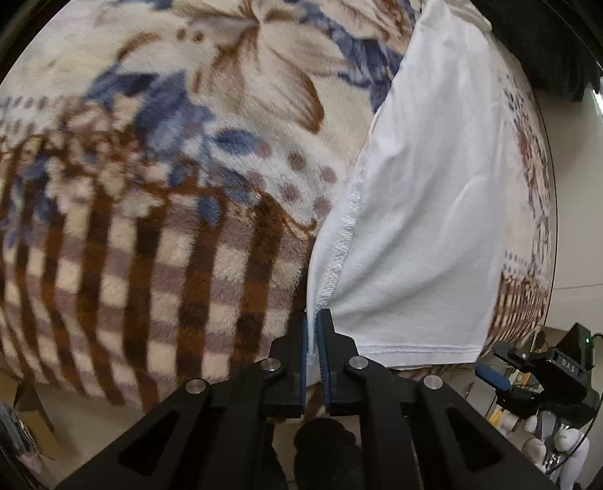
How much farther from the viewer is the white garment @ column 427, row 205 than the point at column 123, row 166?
roughly 69 mm
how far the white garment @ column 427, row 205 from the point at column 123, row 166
roughly 197 mm
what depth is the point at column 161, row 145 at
roughly 100 mm
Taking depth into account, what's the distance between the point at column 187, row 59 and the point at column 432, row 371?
roughly 311 mm
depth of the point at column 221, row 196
roughly 116 mm
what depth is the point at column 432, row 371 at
roughly 182 mm
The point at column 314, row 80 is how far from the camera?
roughly 130 mm
